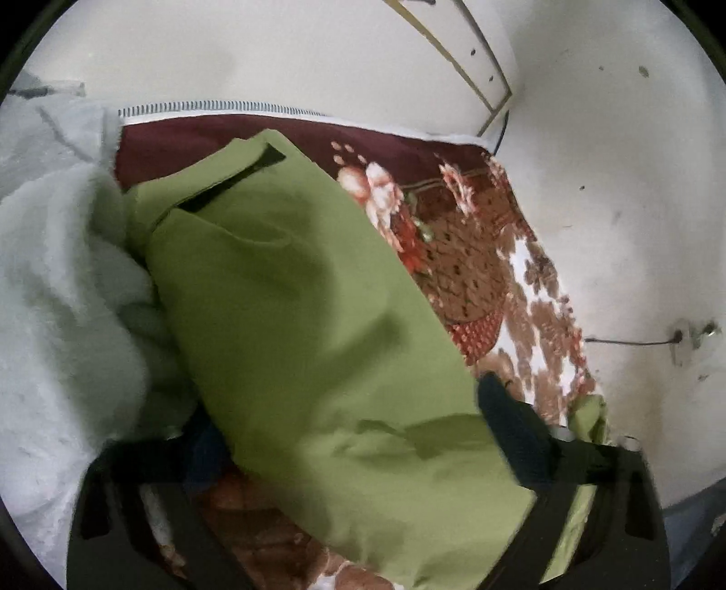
what depth is the long green sleeve @ column 295, row 295 at
No need to be exact.
5 inches

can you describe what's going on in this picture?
a green piece of cloth is lying over a brown and maroon floral fabric, with a pale fluffy cloth beside it on the left. two dark gripper fingers reach in from the bottom, and there are off-white surfaces at the top and right.

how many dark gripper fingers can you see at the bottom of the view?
two of them

Compute the depth of the floral bedspread @ column 477, row 272 in camera coordinates. No need to be exact.
15 inches

What distance separates the floral bedspread @ column 477, row 272 from the long green sleeve @ column 295, row 295? No need to be exact.
13 inches

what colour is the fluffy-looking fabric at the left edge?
it's a pale grey, close to white.

What's the depth to point column 540, row 252? No need to be exact.
26 inches

